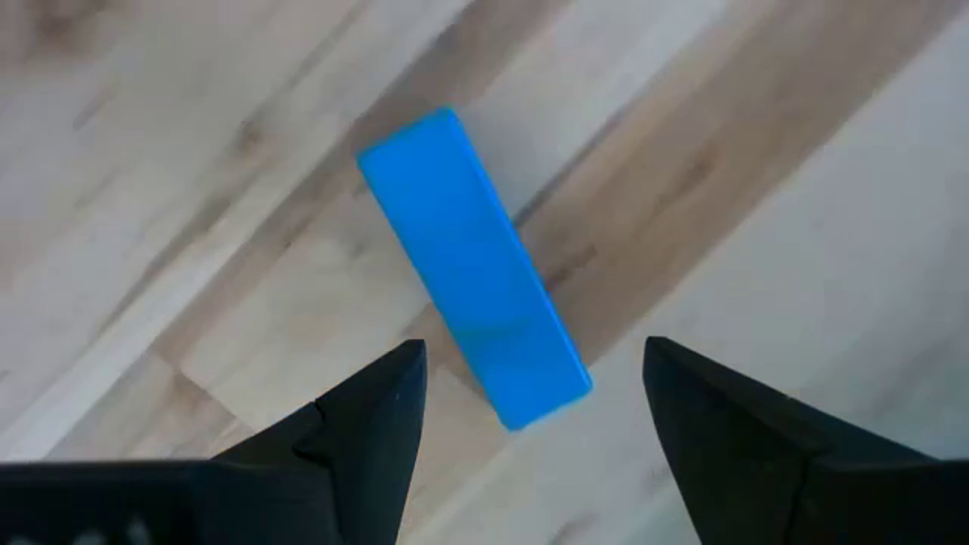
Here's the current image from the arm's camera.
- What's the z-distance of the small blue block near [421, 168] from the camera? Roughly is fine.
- approx. 0.11 metres
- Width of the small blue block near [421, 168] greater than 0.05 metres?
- no
